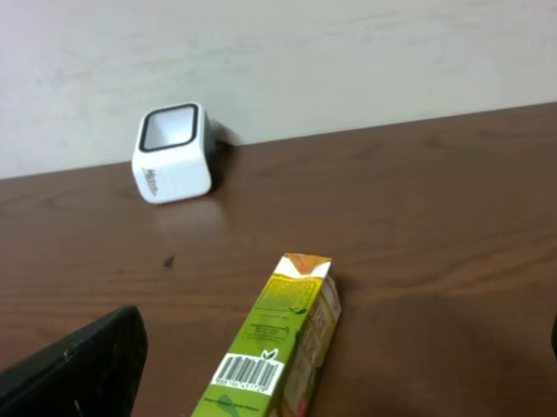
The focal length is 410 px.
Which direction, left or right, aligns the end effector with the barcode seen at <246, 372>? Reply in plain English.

Relative to my fingers, the barcode seen at <246, 372> is on my left.

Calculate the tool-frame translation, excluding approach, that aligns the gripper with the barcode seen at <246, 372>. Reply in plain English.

To line the gripper up with the barcode seen at <246, 372> in its own frame, it should move 5.1 centimetres to the left and 10.9 centimetres down.

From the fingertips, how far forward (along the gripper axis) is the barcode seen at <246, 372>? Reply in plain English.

The axial distance from the jaws to the barcode seen at <246, 372> is 8.5 centimetres.

